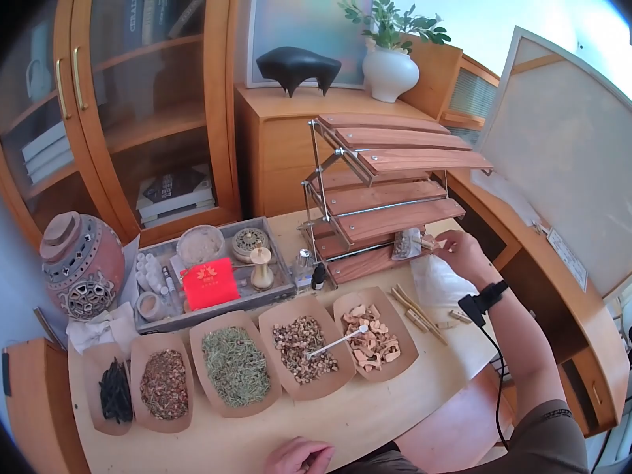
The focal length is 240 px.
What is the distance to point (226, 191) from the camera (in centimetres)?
67.8

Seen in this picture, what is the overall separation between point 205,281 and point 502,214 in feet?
2.968

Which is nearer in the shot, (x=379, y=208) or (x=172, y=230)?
(x=379, y=208)

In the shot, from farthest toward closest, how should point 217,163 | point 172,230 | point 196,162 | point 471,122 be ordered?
point 471,122
point 196,162
point 172,230
point 217,163

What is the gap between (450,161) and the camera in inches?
12.41

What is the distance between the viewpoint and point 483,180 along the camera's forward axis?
0.772m

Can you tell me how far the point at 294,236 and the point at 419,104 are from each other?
2.480 feet

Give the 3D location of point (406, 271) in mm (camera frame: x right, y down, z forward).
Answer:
(199, 76, 508)

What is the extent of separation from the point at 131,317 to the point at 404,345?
1.647ft

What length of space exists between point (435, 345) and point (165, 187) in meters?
0.877

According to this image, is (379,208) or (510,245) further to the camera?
(510,245)

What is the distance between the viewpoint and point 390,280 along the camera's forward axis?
0.491 metres

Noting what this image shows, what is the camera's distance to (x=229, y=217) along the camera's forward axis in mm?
740

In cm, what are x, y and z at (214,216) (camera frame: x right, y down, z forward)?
(-32.0, -6.5, 72.1)

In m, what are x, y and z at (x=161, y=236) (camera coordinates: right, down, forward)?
(-0.487, -0.006, 0.657)

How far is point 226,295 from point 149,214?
18.95 inches

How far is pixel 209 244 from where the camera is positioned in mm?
449

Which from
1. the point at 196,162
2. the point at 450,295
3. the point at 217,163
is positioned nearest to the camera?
the point at 450,295

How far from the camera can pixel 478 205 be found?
717 mm

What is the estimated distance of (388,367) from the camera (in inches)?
14.26

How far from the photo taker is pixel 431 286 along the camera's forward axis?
1.568ft

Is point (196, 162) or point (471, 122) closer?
point (196, 162)

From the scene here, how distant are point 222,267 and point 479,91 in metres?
1.284
